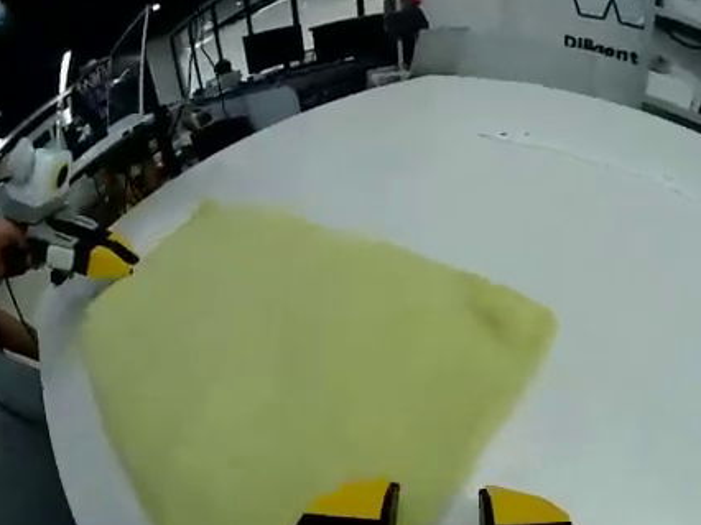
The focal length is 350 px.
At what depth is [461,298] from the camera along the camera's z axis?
187 millimetres

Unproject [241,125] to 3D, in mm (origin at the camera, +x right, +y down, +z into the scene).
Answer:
(-853, -1032, 2387)

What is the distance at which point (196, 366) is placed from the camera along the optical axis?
0.190 meters

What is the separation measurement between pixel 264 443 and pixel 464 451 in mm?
90

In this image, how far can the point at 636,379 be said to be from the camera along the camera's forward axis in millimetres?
121

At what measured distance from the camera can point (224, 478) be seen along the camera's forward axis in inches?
5.12

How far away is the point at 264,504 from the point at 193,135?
2884mm

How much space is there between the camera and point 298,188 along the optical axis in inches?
14.44

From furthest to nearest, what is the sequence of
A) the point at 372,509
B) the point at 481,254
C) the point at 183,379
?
the point at 481,254 > the point at 183,379 > the point at 372,509

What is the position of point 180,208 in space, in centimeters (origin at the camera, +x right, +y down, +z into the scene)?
(-23.0, -8.0, 42.5)

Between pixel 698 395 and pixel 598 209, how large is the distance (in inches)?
7.47

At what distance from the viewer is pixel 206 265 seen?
279 millimetres

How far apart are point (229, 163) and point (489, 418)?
52.6 centimetres

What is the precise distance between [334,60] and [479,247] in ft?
8.167

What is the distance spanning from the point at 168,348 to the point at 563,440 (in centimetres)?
23.7

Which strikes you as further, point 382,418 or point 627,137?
point 627,137

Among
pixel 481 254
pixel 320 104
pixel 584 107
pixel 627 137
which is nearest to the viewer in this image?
pixel 481 254

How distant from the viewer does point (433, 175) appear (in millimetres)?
333

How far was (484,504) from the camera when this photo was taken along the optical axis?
0.255 feet

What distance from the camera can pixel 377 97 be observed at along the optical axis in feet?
2.439

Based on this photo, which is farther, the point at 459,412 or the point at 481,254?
the point at 481,254

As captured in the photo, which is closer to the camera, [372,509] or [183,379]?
[372,509]

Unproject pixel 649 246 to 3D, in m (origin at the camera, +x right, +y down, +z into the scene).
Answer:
(0.226, -0.025, 0.198)
